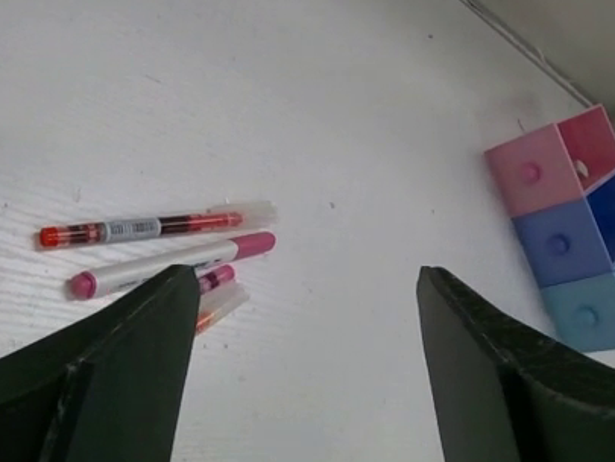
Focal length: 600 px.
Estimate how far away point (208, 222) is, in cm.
33.4
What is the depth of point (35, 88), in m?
0.290
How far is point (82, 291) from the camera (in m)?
0.273
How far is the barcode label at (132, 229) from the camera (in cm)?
30.6
